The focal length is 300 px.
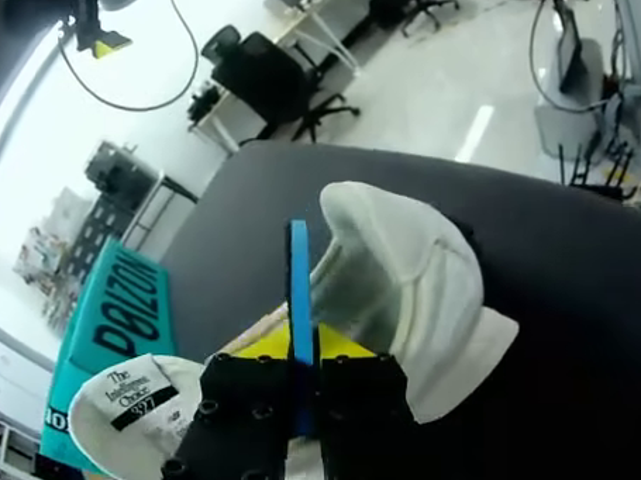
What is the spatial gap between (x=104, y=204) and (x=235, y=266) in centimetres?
240.9

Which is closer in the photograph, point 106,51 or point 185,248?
point 106,51

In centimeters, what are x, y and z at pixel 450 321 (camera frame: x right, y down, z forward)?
(5.5, 3.5, 11.4)

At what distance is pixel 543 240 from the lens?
15.1 centimetres

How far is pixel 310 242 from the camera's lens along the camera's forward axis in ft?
1.033

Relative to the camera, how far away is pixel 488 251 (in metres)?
0.177

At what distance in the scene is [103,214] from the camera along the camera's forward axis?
2.068 metres

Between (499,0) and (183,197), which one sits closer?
(499,0)

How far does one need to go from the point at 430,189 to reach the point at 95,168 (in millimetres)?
2645

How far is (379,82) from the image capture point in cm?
206.9

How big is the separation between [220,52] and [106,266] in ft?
5.122

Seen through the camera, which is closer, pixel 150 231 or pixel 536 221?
pixel 536 221

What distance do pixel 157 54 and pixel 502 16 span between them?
3.027 meters

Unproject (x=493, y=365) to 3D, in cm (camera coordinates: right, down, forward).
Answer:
(8.7, 6.5, 12.2)

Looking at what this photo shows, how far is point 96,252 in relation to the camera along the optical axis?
2.116m

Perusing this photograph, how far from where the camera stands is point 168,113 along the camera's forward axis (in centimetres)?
238.2

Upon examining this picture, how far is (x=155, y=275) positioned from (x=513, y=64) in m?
1.882

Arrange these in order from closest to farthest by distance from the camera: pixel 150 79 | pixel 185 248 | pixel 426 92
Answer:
pixel 185 248, pixel 426 92, pixel 150 79

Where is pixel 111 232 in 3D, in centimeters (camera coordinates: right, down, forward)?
(-182.1, -2.4, 215.0)

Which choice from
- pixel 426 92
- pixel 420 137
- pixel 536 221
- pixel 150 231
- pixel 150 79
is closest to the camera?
pixel 536 221

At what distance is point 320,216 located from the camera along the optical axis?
32.9 centimetres

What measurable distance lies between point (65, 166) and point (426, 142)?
3.077 m

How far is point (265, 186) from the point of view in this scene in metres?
0.476
